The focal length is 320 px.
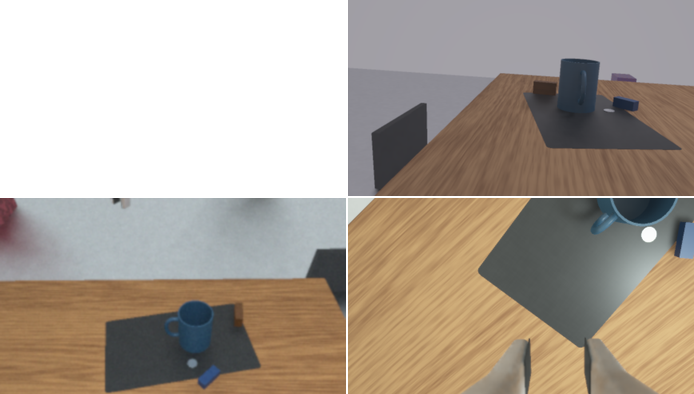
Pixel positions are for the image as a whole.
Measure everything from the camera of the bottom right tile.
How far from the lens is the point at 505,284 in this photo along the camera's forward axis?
1.759 ft

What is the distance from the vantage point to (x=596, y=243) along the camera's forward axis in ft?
1.655

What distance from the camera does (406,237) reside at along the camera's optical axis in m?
0.530

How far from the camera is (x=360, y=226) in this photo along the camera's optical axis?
0.532 m

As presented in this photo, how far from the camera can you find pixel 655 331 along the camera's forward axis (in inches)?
21.06

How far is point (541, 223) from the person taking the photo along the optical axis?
504 millimetres

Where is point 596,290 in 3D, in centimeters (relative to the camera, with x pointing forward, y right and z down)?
(52.5, 12.8, -1.0)

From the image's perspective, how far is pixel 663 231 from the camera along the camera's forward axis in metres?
0.489

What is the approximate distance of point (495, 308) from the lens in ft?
1.801

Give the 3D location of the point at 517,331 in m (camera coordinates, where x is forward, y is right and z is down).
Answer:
(0.556, -0.005, 0.061)

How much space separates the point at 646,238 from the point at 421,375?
1.498 ft
